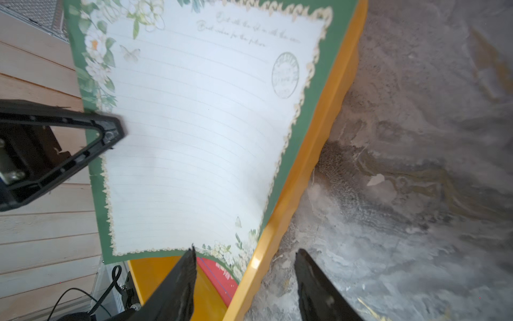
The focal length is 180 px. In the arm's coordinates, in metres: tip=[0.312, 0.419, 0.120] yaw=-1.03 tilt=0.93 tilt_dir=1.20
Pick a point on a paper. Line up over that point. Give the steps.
Paper: at (203, 71)
Spot straight below the gripper: (312, 236)
Error right in the picture ≈ -0.025 m
Error up in the picture ≈ 0.108 m
Picture right, in the arm's axes = (cos(yaw), sin(yaw)) = (cos(-1.03), sin(-1.03)) = (0.515, -0.857)
Picture up, in the arm's axes = (-sin(yaw), cos(yaw)) = (0.857, 0.515)
Move = error right × picture right + error up × picture up = -0.025 × (0.515, -0.857) + 0.108 × (0.857, 0.515) = (0.080, 0.077) m
New position = tip + move = (0.312, 0.419) + (0.080, 0.077) = (0.392, 0.496) m
Distance to move = √(0.080² + 0.077²) = 0.111 m
Already lined up (within 0.02 m)? 0.111 ≥ 0.02, so no
